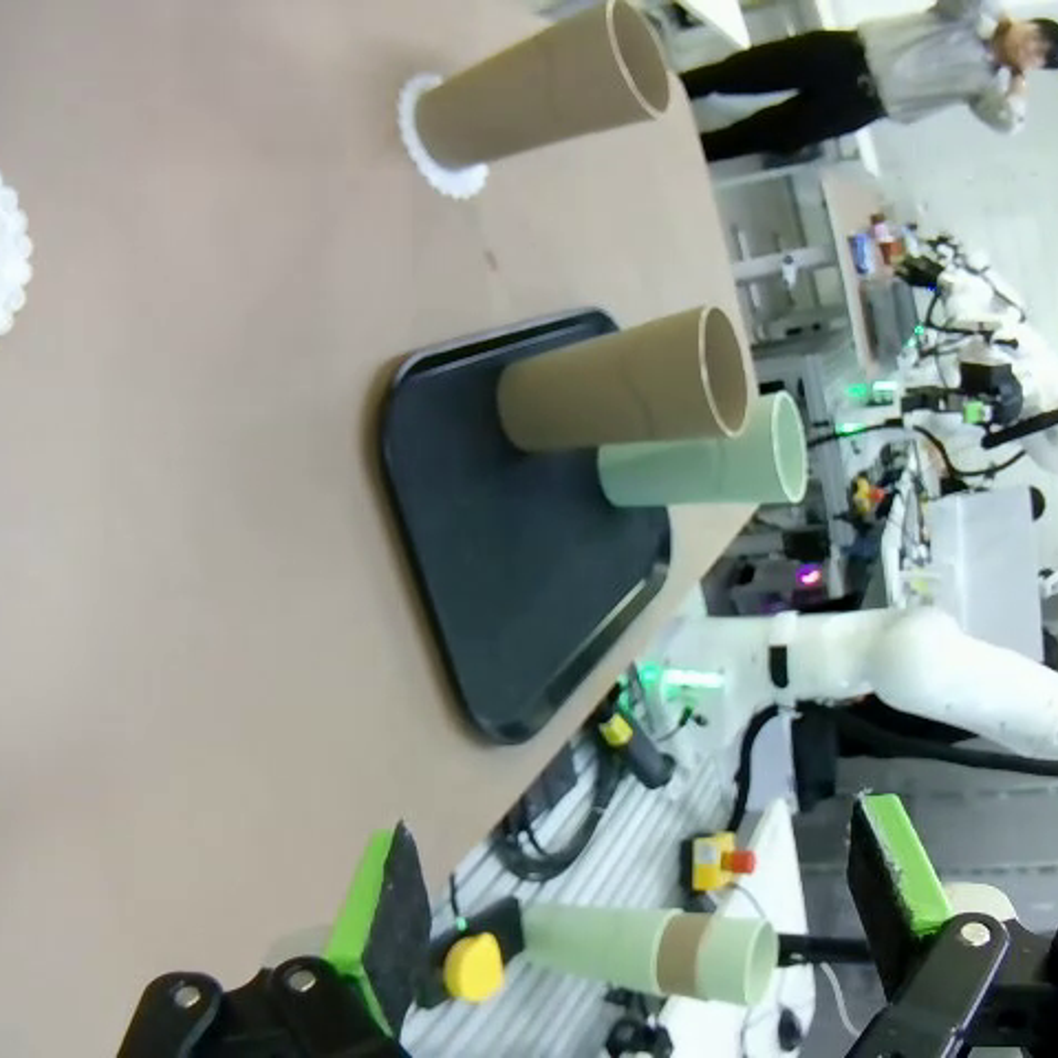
Query: To get the scalloped coaster at pixel (459, 181) onto the tan cup at pixel (627, 386), is the required image direction down or up?
Result: Down.
Query: Given a maximum jaw aperture of 20 cm, is the tan cup at pixel (627, 386) too wide to be grasped between the jaws? (Y/N)
Result: N.
Query: In the picture, does the path from the tray at pixel (530, 598) to the tan cup at pixel (627, 386) go down or up?
Result: Up.
Query: Is the scalloped coaster at pixel (459, 181) sitting left or right of the tan cup at pixel (627, 386) in the photo?
Result: Left.
